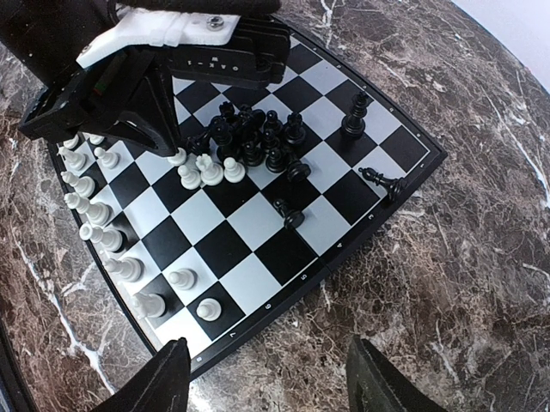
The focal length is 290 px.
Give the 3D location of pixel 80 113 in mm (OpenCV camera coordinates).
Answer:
(-82, -41, 108)

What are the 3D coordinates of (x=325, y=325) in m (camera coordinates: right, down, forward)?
(0.043, 0.087, 0.202)

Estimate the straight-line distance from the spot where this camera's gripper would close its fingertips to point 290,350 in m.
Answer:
0.119

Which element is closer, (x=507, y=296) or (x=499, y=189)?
(x=507, y=296)

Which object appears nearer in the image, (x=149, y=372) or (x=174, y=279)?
(x=149, y=372)

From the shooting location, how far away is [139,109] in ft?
0.469

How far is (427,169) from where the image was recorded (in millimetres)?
212

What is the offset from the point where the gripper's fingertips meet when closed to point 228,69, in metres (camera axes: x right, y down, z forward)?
(-0.017, -0.110, 0.020)

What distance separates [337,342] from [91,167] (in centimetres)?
25.7

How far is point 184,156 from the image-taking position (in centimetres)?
22.5

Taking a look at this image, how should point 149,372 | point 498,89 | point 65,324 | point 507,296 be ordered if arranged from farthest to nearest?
point 498,89 → point 65,324 → point 507,296 → point 149,372

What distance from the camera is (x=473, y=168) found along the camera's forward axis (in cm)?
22.4

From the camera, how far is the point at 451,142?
0.765 ft

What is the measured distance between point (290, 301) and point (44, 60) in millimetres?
205

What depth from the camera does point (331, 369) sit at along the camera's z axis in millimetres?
191

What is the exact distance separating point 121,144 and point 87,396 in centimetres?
23.7

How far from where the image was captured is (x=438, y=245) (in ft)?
0.687

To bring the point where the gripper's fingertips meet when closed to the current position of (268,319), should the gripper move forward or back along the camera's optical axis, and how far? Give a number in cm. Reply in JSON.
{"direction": "forward", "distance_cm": 9.8}

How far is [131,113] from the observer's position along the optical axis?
0.454 ft

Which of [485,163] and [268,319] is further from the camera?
[485,163]

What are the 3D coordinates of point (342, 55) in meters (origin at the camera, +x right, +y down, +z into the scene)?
(0.078, -0.156, 0.271)

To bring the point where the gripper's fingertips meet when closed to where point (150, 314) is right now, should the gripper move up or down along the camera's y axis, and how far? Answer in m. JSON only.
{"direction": "down", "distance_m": 0.024}

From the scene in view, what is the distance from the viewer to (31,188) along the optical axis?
0.262 m

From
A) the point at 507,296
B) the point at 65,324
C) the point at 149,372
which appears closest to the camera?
the point at 149,372

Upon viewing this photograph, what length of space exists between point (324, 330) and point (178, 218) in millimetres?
137

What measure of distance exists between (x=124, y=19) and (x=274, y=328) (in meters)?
0.212

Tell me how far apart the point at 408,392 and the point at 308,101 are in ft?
0.733
